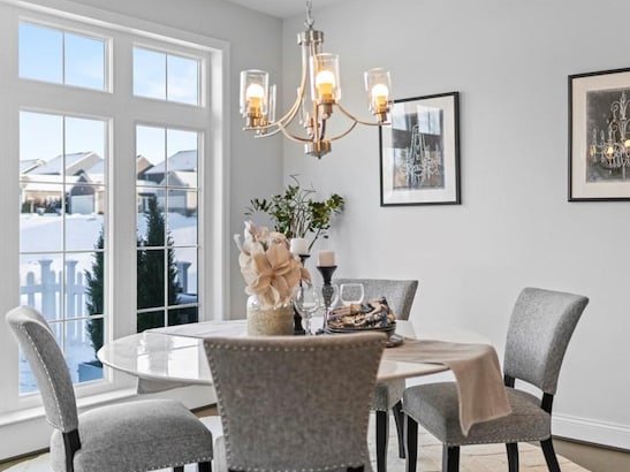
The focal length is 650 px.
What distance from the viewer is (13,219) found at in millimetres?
3488

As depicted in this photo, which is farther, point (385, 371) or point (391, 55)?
point (391, 55)

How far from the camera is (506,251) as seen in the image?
3812 mm

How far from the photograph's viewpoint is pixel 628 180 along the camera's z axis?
3348 mm

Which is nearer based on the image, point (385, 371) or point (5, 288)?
point (385, 371)

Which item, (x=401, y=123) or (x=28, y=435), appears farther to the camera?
(x=401, y=123)

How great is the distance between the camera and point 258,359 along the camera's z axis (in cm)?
168

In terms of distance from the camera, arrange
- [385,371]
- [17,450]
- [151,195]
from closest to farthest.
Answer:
[385,371] < [17,450] < [151,195]

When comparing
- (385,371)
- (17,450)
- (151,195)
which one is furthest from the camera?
(151,195)

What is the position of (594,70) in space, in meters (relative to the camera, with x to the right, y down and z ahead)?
(1.51, -0.89, 3.47)

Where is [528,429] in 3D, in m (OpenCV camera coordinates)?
(0.80, 0.73, 2.41)

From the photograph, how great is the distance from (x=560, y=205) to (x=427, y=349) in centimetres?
175

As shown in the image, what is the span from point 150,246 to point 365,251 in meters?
1.43

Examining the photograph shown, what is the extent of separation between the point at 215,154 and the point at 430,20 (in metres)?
1.68

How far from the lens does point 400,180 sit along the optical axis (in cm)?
429

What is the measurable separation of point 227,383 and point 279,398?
0.47 feet

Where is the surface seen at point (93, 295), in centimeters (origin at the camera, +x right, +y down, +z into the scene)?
(-132, 35, 391)

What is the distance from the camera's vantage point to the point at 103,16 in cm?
378

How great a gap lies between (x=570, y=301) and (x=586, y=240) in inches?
42.1

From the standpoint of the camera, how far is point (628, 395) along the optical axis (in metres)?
3.38

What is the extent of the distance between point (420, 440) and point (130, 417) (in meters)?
1.88

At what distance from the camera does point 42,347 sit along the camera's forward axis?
2108mm

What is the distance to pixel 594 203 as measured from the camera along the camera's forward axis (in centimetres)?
348
